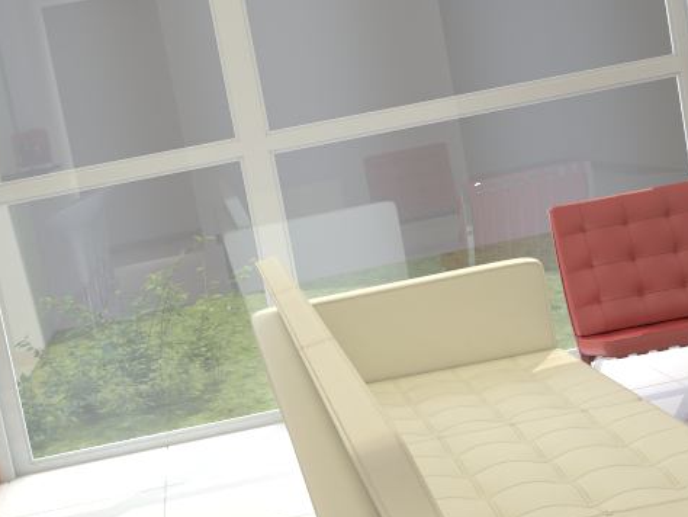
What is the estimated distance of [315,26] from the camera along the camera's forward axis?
5.57m

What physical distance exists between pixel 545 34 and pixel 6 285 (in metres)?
2.60

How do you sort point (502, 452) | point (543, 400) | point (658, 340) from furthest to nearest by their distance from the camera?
point (658, 340) > point (543, 400) > point (502, 452)

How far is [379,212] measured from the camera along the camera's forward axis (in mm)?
5693

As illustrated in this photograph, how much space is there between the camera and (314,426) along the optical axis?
2622 mm

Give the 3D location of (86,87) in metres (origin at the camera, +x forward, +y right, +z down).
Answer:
(5.47, -1.11, -0.73)

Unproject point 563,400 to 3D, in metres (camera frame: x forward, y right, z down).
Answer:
(3.64, 0.62, 0.40)

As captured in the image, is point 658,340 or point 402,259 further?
point 402,259

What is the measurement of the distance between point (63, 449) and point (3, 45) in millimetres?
1775

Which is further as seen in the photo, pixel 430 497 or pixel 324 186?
pixel 324 186

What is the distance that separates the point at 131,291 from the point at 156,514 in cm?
122

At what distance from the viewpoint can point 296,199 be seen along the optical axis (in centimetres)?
564

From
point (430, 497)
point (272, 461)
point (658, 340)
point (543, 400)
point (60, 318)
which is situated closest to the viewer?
point (430, 497)

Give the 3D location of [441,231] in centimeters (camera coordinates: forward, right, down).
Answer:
(574, 43, -12)

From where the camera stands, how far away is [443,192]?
5718 mm

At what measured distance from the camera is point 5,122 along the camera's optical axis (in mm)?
5448

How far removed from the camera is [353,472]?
7.40ft

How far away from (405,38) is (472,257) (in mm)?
1013

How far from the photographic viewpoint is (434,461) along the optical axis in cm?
324

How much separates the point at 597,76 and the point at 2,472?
314cm

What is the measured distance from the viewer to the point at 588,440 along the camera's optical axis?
3.21m

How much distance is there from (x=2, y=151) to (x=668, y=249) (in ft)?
9.11

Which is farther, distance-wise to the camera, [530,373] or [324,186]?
[324,186]
